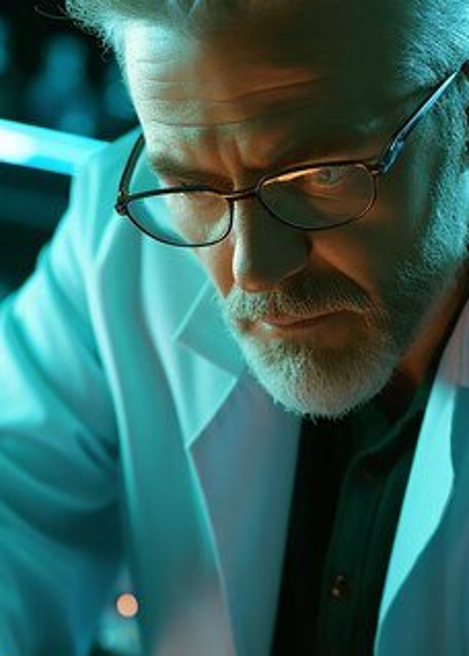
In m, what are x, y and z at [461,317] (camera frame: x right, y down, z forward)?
(0.23, -0.01, 1.76)

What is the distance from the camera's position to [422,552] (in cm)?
169

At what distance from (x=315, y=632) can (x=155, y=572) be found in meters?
0.21

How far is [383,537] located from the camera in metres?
1.81

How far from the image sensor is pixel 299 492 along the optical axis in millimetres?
1905

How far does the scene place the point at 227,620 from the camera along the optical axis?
1877mm

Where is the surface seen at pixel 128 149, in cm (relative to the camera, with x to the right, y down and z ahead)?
(-13, -22, 212)

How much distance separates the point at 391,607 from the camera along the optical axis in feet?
5.60

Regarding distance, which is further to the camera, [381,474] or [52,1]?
[52,1]

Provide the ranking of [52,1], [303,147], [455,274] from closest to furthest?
[303,147] → [455,274] → [52,1]

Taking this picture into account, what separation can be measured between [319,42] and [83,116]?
3218mm

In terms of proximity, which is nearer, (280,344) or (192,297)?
(280,344)

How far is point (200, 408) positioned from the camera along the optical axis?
6.20 feet

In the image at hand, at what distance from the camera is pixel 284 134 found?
1.46 metres

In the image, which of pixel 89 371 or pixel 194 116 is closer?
pixel 194 116

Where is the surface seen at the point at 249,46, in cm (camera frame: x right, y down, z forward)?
(1, -24, 147)

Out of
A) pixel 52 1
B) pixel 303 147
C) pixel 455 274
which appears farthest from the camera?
pixel 52 1

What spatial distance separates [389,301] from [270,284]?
145 millimetres

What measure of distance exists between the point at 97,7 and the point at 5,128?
9.55ft

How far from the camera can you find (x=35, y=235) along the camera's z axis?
500 centimetres

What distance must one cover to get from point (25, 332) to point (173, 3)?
702 millimetres

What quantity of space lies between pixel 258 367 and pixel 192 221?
0.15 meters

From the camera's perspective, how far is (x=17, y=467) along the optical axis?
197 centimetres
